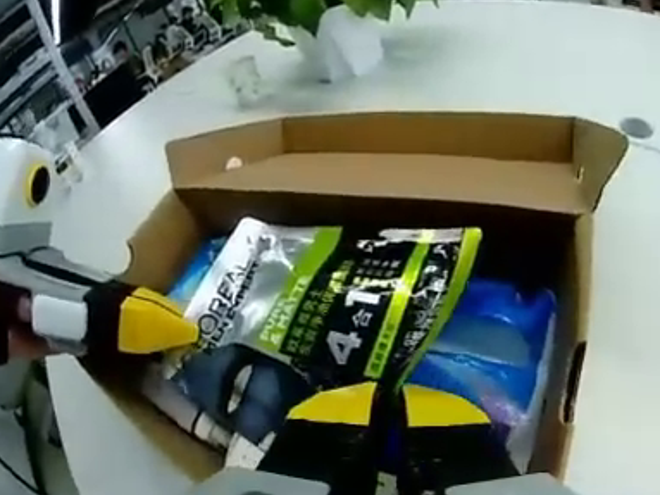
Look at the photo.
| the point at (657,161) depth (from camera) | 8.7 in |
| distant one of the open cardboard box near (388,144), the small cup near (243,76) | the small cup |
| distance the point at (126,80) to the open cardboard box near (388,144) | 100.2 in |
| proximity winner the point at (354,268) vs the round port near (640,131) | the point at (354,268) |
